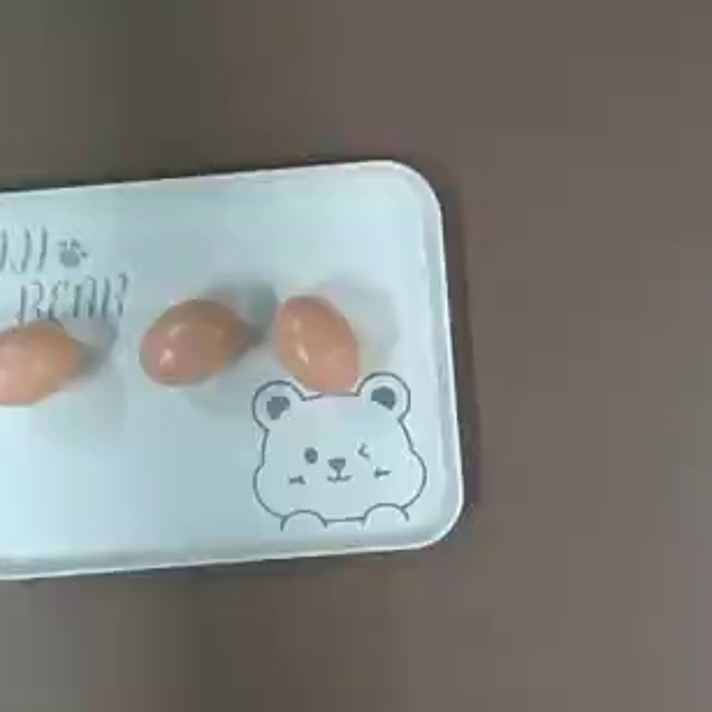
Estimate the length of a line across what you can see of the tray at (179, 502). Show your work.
Physical size ≈ 22.2 cm
Opposite edges: (163, 180), (194, 563)
Size in pixels = √((194 − 163)² + (563 − 180)²) = 384 px
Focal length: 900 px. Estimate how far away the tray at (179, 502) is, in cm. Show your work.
Depth = focal length × physical size / size in pixels = 900 × 22.2 / 384 = 52.0 cm
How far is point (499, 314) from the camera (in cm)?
51.5
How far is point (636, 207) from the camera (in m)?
0.504
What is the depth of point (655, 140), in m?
0.497
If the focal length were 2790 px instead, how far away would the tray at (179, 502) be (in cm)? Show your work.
Depth = focal length × physical size / size in pixels = 2790 × 22.2 / 384 = 161.3 cm
